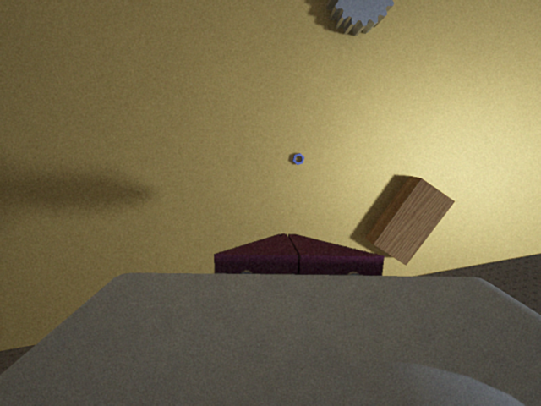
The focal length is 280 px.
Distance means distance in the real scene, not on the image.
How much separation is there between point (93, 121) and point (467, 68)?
34.4 cm

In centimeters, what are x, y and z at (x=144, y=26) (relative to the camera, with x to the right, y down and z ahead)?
(-10.8, -15.1, 23.9)

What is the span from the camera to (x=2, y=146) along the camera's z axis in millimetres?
254

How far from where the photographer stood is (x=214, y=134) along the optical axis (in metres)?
0.26

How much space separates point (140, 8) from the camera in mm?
236

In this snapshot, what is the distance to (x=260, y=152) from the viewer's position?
26.3 cm

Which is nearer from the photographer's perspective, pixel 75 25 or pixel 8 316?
pixel 75 25

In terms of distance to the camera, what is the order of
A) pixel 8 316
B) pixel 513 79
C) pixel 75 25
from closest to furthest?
pixel 75 25, pixel 513 79, pixel 8 316

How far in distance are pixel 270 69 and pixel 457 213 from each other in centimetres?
23.2

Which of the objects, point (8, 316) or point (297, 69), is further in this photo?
point (8, 316)

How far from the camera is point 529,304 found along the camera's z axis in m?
0.41

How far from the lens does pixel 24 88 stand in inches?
9.65

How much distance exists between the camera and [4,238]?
27.1 centimetres

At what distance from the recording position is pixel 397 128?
0.26 meters

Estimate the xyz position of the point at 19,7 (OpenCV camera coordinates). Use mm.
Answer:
(-209, -163, 233)

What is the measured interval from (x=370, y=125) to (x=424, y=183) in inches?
2.83

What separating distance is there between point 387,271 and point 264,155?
6.94 inches
